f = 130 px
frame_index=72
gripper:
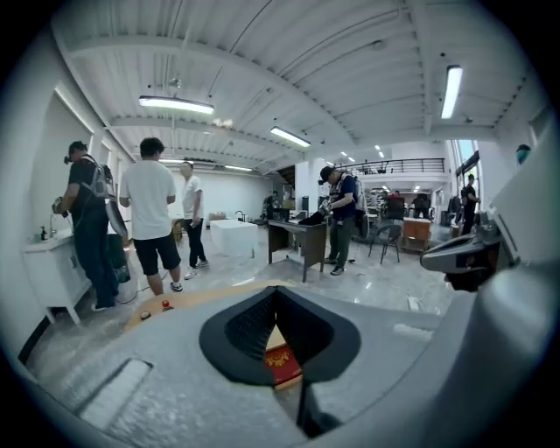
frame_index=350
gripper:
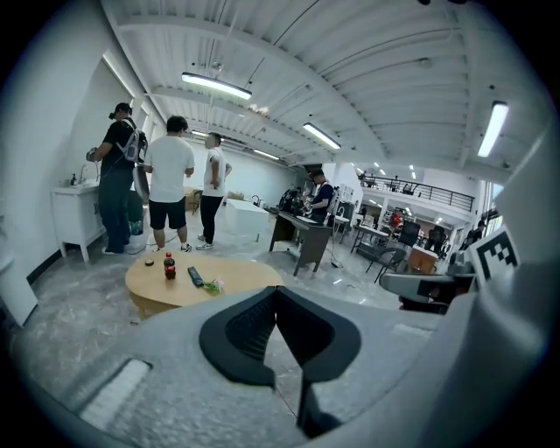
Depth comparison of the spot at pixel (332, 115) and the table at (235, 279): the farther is the spot at pixel (332, 115).
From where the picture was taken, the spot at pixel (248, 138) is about 436 cm away.
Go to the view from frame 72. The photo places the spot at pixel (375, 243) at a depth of 317 cm.
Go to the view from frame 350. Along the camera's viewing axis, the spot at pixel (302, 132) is 332 cm out.
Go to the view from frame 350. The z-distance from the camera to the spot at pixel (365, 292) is 166 cm.
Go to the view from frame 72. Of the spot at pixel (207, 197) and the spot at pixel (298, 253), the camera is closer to the spot at pixel (298, 253).
